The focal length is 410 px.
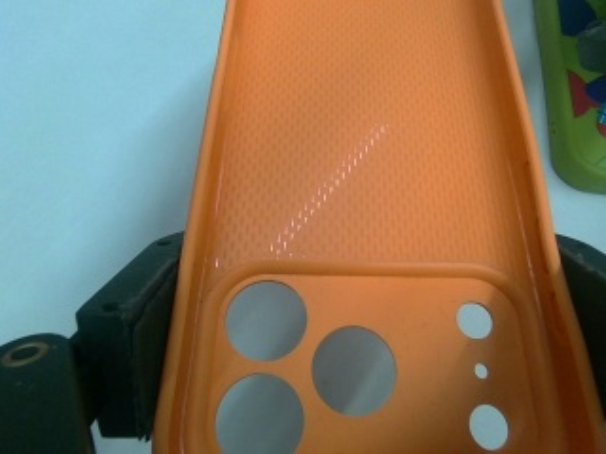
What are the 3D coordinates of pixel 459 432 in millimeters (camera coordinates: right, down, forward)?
(28, 37, 71)

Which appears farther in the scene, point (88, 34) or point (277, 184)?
point (88, 34)

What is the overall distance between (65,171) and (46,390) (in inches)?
5.76

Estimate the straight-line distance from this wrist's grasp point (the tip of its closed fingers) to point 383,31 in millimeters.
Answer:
65

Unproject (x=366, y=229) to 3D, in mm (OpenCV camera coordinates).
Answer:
(14, 1, 86)

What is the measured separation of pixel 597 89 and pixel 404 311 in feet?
0.558

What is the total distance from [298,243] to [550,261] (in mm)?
50

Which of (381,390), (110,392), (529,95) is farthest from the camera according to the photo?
(529,95)

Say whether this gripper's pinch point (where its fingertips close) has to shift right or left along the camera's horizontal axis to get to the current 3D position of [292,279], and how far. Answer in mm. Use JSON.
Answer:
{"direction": "left", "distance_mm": 19}

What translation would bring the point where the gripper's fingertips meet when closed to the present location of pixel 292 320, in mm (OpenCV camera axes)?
(-21, 29, 42)

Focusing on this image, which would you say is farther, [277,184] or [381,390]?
[381,390]

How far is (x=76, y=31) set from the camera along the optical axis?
20.2 cm

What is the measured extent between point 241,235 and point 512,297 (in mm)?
57

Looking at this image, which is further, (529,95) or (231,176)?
(529,95)

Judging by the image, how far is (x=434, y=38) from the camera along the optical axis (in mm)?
116

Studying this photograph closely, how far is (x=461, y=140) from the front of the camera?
97mm

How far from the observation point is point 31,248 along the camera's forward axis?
163 millimetres

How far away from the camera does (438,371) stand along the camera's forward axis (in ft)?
0.247

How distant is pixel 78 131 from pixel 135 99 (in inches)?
1.09

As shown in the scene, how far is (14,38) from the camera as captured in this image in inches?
7.87

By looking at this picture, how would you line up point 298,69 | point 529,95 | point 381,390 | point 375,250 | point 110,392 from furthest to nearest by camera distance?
point 529,95
point 381,390
point 298,69
point 375,250
point 110,392

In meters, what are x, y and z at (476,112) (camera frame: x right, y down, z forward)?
(0.044, -0.029, 0.101)

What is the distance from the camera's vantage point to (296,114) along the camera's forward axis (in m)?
0.103

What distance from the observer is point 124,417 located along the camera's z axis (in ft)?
0.209

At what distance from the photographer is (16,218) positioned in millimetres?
168

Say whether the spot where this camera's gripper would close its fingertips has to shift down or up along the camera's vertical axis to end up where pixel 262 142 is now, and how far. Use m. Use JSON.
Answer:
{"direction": "up", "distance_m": 0.027}

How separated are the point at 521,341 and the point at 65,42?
0.743 feet
